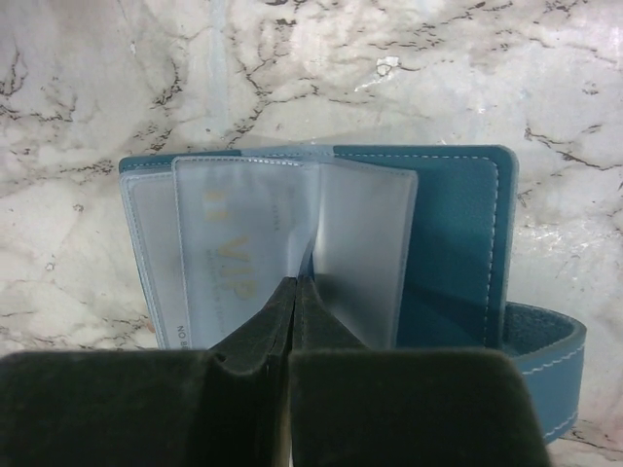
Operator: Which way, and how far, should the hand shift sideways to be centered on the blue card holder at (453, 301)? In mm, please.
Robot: 44 mm to the right, approximately.
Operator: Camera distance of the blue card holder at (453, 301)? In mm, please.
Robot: 105 mm from the camera.
